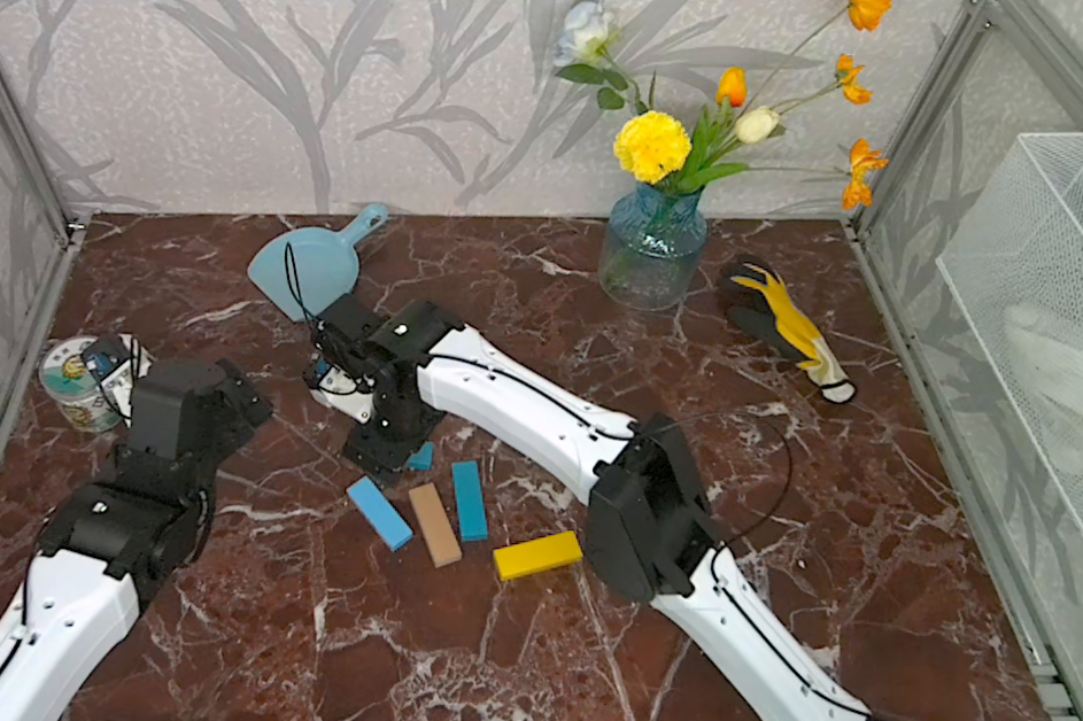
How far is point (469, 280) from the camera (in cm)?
117.4
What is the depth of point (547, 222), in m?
1.236
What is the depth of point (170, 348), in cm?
110.0
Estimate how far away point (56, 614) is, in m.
0.501
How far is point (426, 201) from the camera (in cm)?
124.9
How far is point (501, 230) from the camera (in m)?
1.230
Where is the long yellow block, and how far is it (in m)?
(515, 559), 0.911 m
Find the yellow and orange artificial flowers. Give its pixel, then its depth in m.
(674, 131), 0.887 m
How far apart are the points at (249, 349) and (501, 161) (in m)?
0.438
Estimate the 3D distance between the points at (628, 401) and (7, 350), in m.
0.827
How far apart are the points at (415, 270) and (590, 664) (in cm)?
55.2
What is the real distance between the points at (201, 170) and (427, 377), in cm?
65.4
